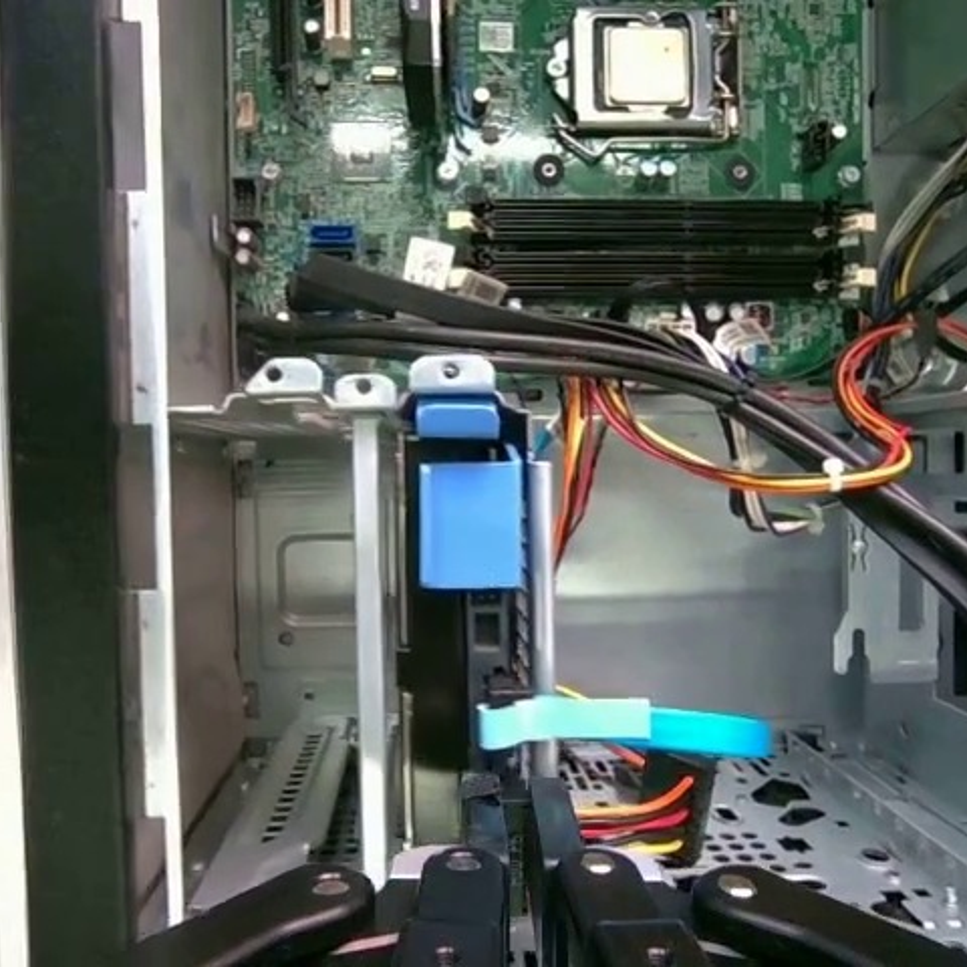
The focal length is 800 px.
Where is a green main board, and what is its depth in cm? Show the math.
Pixel: (800, 45)
Edge pixels: (232, 155), (863, 155)
Apparent span = 863 - 232 = 631 px
Actual span: about 24.6 cm
Depth = focal length * actual span / apparent span = 800 * 24.6 / 631 = 31.2 cm
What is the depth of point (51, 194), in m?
0.143
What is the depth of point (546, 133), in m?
0.304
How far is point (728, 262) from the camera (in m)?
0.303
